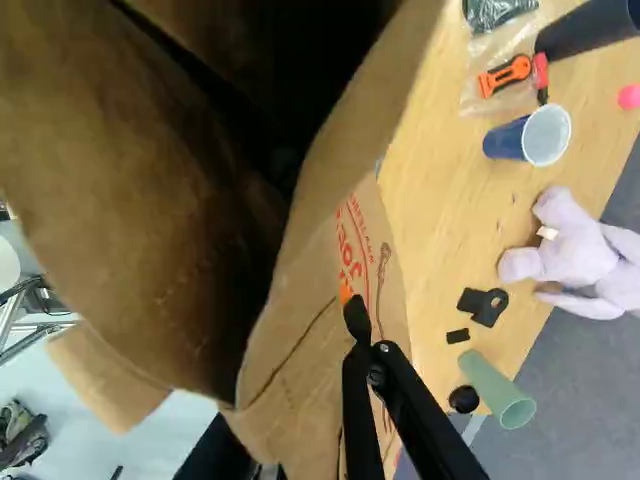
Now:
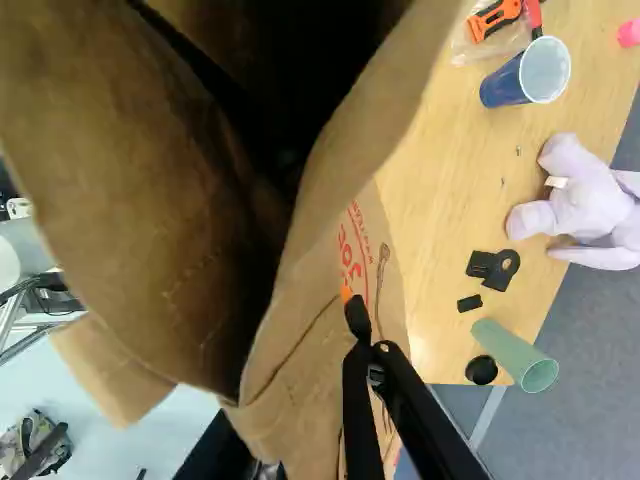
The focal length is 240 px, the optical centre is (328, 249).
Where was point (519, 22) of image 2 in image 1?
[527, 82]
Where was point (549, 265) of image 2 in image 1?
[534, 307]
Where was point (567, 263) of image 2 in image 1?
[551, 307]
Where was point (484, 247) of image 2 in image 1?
[475, 285]
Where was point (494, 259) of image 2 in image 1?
[484, 297]
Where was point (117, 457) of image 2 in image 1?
[93, 452]
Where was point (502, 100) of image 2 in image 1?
[503, 154]
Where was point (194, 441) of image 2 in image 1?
[173, 442]
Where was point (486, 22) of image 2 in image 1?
[496, 80]
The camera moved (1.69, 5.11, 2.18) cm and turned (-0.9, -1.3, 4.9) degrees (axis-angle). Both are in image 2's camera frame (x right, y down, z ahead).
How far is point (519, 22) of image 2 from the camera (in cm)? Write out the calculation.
In image 1: (527, 82)
Lens distortion: too large to triangulate
Estimated depth ≈ 42.3 cm
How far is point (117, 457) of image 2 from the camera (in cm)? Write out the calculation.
In image 1: (93, 452)
Lens distortion: too large to triangulate
Estimated depth ≈ 152.1 cm
